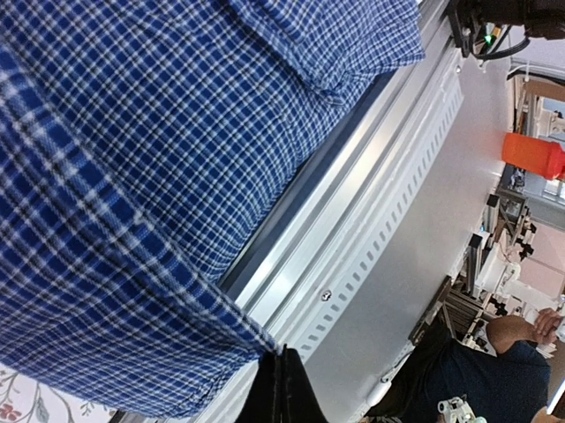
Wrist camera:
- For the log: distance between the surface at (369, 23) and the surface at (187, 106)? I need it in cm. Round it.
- approx. 13 centimeters
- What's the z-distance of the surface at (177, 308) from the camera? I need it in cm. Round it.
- approx. 10 centimeters
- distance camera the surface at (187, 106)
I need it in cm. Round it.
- approx. 11 centimeters
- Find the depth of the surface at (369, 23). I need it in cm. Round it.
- approx. 16 centimeters
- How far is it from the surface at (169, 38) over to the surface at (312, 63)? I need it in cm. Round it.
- approx. 7 centimeters
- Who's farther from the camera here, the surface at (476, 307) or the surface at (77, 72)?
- the surface at (476, 307)
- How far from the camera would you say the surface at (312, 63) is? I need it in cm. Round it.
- approx. 14 centimeters
